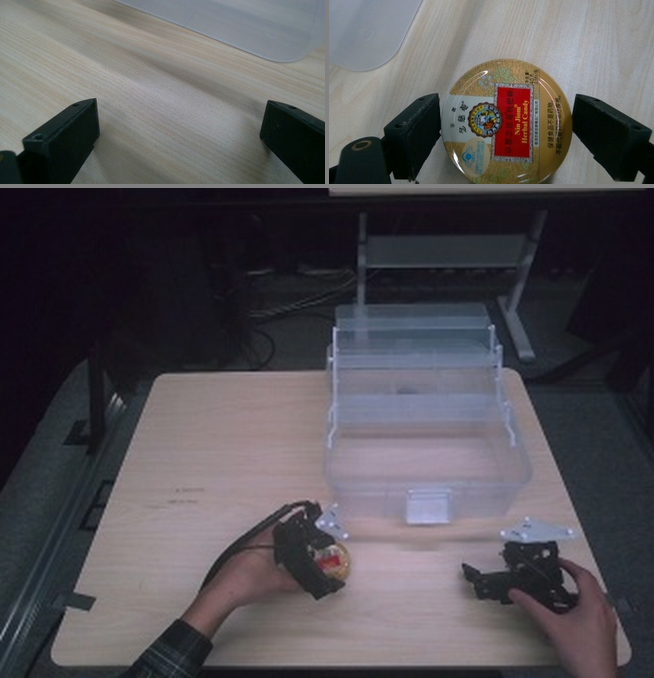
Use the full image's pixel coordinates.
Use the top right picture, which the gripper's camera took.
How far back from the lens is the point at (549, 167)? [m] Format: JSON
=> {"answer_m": 0.084}
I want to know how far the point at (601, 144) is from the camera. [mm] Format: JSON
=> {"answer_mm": 74}
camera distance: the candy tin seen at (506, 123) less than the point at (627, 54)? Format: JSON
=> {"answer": true}
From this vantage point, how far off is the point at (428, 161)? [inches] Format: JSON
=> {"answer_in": 4.2}
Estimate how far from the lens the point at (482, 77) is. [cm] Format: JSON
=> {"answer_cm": 9.2}
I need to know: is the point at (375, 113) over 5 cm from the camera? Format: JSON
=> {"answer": true}
